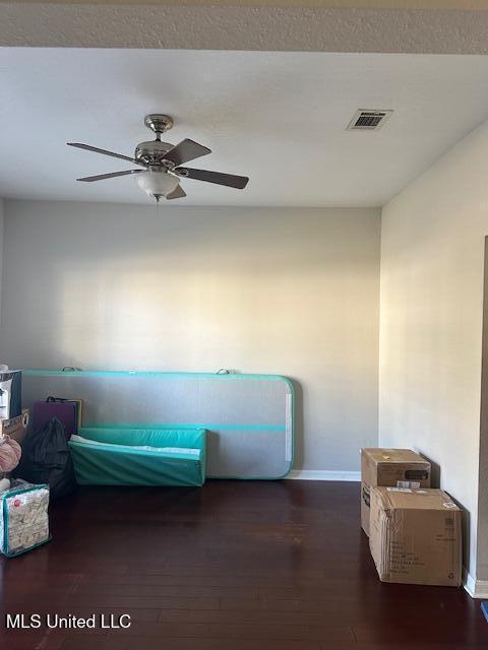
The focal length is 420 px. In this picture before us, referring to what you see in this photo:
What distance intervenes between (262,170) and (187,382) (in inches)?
79.8

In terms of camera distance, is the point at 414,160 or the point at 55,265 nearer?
the point at 414,160

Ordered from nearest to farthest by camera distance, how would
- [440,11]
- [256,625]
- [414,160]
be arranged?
[440,11]
[256,625]
[414,160]

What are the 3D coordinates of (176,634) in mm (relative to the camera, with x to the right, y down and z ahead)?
(-320, 1466, 1983)

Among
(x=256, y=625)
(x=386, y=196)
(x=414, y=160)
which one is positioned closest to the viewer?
(x=256, y=625)

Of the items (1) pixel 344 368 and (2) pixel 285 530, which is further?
(1) pixel 344 368

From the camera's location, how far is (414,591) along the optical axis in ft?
7.70

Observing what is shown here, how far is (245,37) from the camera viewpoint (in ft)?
3.89

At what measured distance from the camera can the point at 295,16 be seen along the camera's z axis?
111 centimetres

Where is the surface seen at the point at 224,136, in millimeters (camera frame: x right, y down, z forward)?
(-117, -1114, 2475)

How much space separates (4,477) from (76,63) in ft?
9.31

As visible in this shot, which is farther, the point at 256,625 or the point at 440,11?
the point at 256,625

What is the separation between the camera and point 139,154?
2197 millimetres

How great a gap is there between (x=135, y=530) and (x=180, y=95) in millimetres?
2756

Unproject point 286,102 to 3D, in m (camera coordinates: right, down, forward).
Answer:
(0.21, -1.10, 2.07)

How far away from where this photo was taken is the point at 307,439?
4.00 metres

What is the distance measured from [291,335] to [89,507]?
7.42 feet

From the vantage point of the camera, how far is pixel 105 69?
181cm

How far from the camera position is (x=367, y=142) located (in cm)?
254

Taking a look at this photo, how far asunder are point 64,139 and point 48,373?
2.24m

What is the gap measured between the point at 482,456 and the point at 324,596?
1136mm

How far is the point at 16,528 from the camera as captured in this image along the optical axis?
2.61m

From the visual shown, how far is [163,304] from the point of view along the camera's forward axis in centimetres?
407
